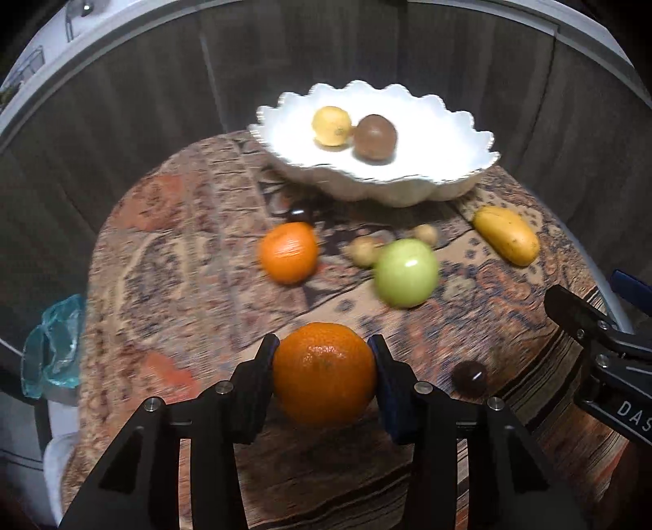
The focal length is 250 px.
Please tell me the depth of the spot at pixel (177,249) as seen from the camera.
Answer: 221mm.
Which is nearer in depth, the green apple at (406,272) or the yellow fruit at (331,125)?
Answer: The green apple.
Estimate the camera's range to the white scalloped bowl at (461,179).
Answer: 171mm.
Depth check: is the yellow mango at (506,235) in front of the brown fruit at (374,135) from the camera's point of view? True or false?
Answer: True.
What's the camera depth reading for the spot at pixel (408,106)?
Answer: 303mm.
How far does the spot at pixel (323,273) lie from the point of view of this shot?
Answer: 200mm.
Give me the depth of the spot at pixel (450,385).
Answer: 144mm.
